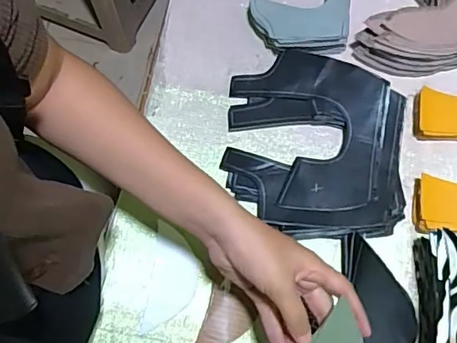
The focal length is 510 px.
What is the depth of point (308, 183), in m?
0.546
